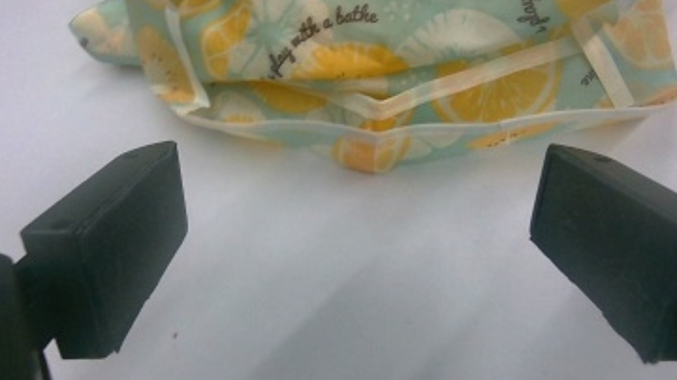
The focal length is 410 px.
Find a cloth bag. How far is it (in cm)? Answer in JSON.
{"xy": [384, 57], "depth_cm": 13.3}
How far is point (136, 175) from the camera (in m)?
0.078
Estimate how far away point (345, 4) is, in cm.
13.1
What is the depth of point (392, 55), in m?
0.133
